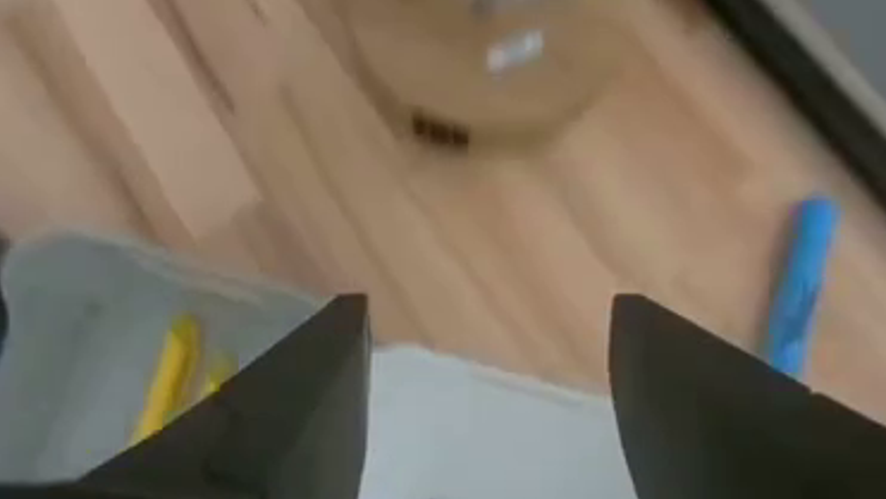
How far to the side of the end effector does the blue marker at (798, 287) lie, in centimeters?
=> right: 16.7
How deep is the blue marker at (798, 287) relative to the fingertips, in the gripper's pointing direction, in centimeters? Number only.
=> 22.9
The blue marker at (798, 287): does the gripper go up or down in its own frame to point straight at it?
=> down
